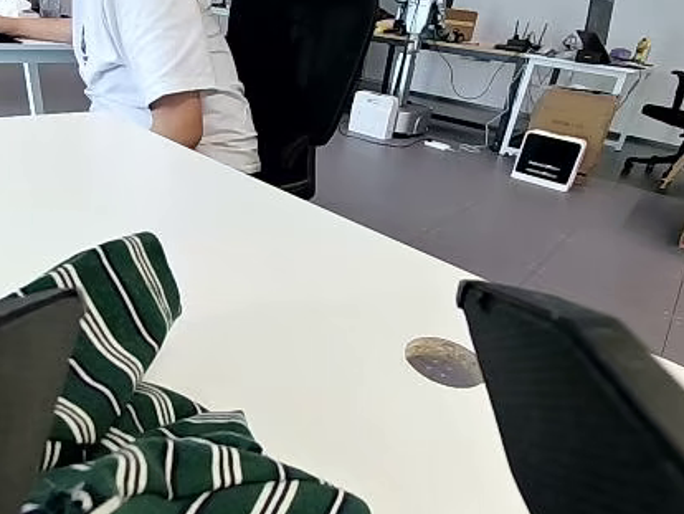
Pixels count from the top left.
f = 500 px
What depth does the camera see the point at (30, 202) at?
Options: 0.690m | 0.433m
0.433m
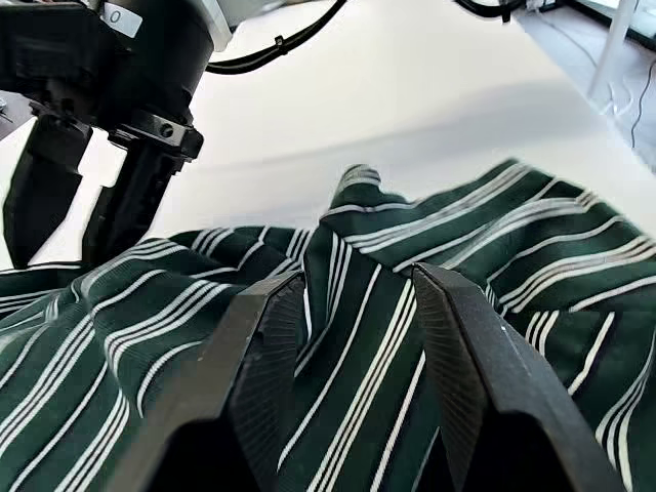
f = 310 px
What depth does the camera see the point at (567, 233) at?
Options: 0.157m | 0.307m | 0.600m
0.157m
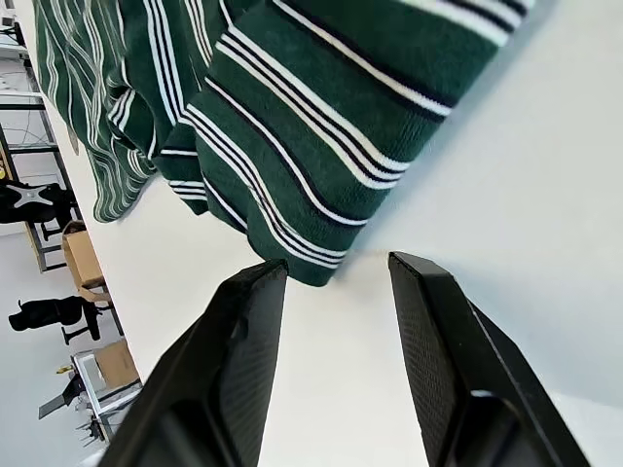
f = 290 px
What depth does the camera see the point at (572, 285) at?
Options: 0.147m | 0.073m
0.073m
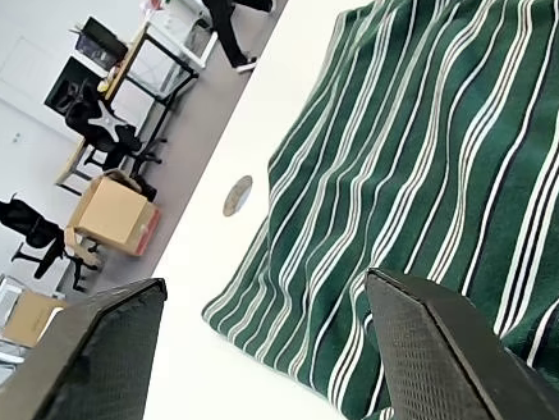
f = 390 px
What depth does the camera see the point at (412, 196) at?
Options: 1.124m | 0.672m | 0.240m | 0.401m
0.240m
